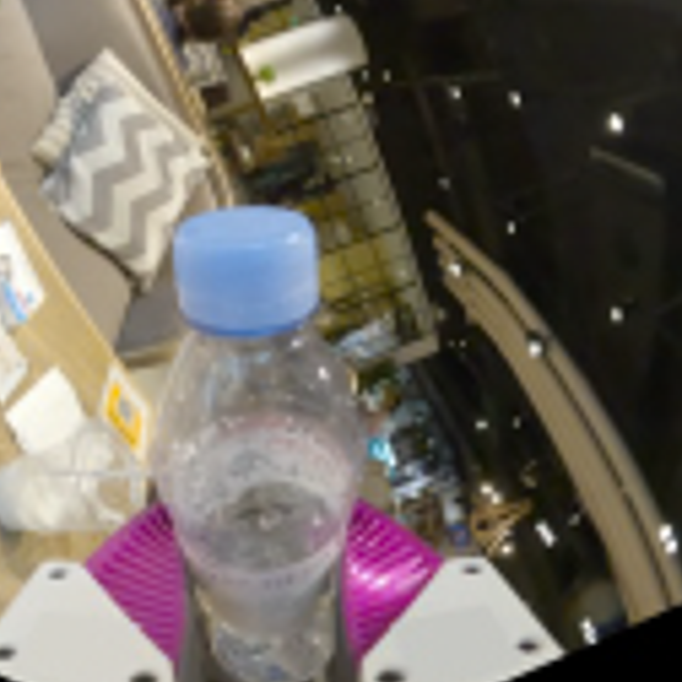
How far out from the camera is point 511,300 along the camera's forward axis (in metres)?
4.360

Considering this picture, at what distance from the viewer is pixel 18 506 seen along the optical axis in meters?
0.272

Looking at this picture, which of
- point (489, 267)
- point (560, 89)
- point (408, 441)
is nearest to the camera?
point (560, 89)

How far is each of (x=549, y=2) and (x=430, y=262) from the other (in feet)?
14.125

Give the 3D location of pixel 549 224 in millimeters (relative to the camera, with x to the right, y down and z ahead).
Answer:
(1785, -929, 3617)

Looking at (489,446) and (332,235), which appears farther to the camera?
(332,235)

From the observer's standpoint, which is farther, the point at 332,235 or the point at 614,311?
the point at 332,235

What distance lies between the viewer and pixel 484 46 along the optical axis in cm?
323.8

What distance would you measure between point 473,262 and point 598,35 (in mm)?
3224

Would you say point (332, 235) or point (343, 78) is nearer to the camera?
point (343, 78)

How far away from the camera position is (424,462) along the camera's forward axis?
622.5 centimetres

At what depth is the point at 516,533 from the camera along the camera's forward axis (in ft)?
16.215

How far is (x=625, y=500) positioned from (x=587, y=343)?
1386mm

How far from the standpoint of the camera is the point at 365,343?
7.368 metres

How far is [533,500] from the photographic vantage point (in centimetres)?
488.4

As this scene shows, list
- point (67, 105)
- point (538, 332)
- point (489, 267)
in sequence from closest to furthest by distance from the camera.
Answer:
point (67, 105)
point (538, 332)
point (489, 267)

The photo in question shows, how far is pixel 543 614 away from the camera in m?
4.020

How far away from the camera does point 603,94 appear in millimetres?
2299

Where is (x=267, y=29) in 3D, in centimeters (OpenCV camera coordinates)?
(-83.6, -420.7, 535.8)

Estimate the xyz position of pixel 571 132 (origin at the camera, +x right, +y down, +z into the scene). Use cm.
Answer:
(170.0, -141.3, 282.5)

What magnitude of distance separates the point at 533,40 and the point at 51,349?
3.489m

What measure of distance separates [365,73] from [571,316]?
361.8 cm

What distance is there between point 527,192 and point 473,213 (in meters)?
1.196
